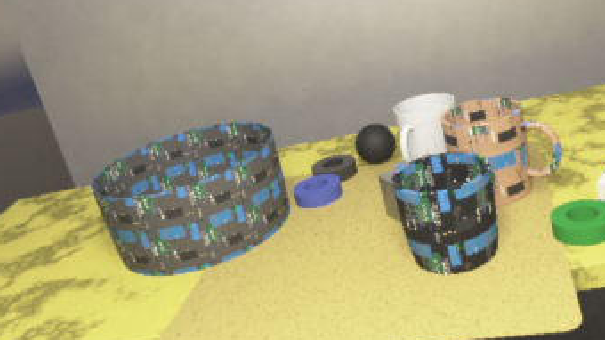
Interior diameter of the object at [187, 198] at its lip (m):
0.232 m
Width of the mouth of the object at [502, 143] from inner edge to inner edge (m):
0.085 m
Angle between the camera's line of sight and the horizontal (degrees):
20 deg
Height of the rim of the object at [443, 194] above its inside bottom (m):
0.089 m
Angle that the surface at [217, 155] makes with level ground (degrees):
88 deg
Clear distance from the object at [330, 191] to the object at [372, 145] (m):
0.056 m
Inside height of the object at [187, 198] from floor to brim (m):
0.103 m
